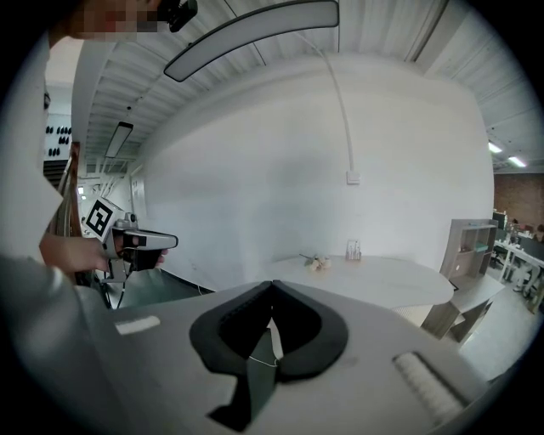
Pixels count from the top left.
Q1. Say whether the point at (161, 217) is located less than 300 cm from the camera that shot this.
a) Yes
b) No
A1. a

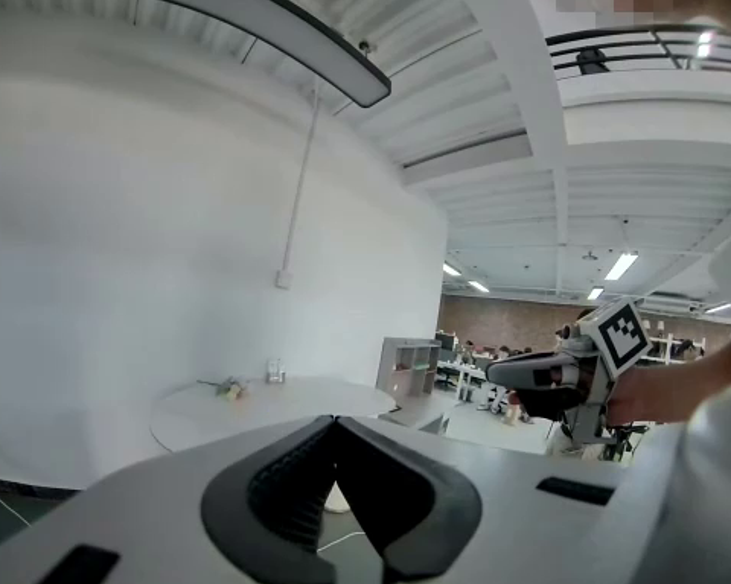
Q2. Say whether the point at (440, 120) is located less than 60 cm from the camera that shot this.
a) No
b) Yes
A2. a

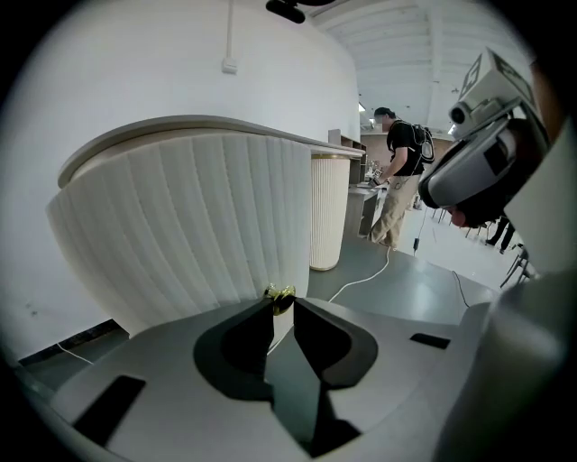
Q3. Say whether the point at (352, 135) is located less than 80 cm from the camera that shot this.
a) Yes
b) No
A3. b

